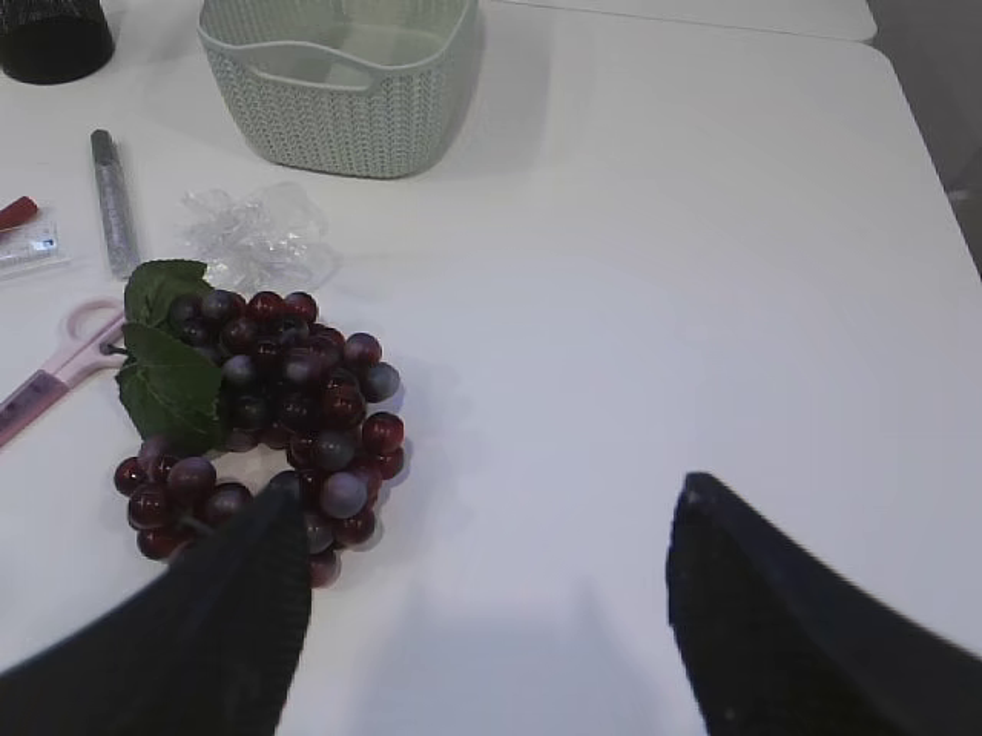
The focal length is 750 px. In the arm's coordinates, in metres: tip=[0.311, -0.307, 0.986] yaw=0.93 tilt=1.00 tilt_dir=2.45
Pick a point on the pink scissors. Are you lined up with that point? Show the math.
Pink scissors: at (80, 356)
Going straight down, the gripper lands at: (432, 696)
Gap right in the image ≈ -0.184 m
Gap up in the image ≈ 0.161 m
Image right, in the arm's axes = (cos(yaw), sin(yaw)) = (cos(0.93), sin(0.93)) = (0.598, 0.802)
Image up, in the arm's axes = (-sin(yaw), cos(yaw)) = (-0.802, 0.598)
Move = gap right × image right + gap up × image up = -0.184 × (0.598, 0.802) + 0.161 × (-0.802, 0.598) = (-0.239, -0.051) m
Goal = tip + move = (0.311, -0.307) + (-0.239, -0.051) = (0.072, -0.358) m
Length of the move = √((-0.239)² + (-0.051)²) = 0.244 m
Lined up (within 0.02 m)? 0.244 ≥ 0.02, so no
